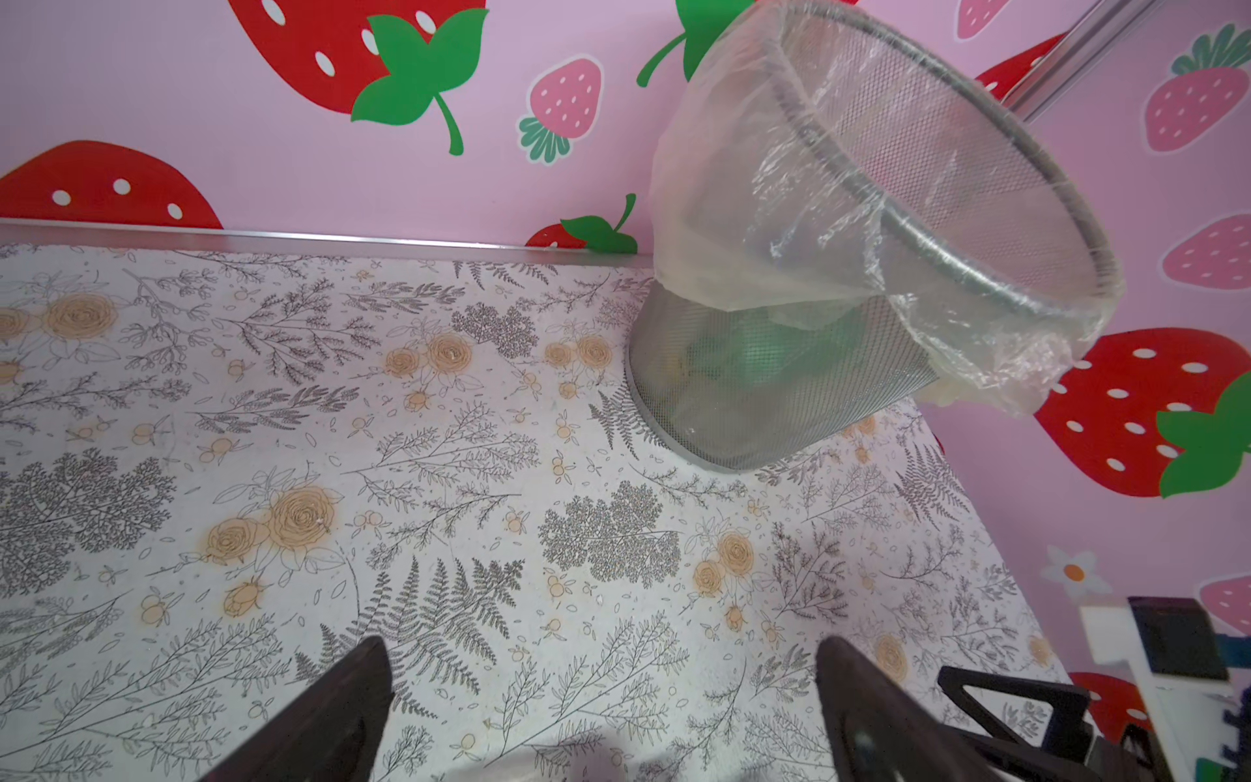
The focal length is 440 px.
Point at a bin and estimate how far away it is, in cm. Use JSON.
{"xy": [778, 380], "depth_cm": 32.7}
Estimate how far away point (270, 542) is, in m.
0.30
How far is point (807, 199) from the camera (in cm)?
21.1
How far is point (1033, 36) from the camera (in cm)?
47.4
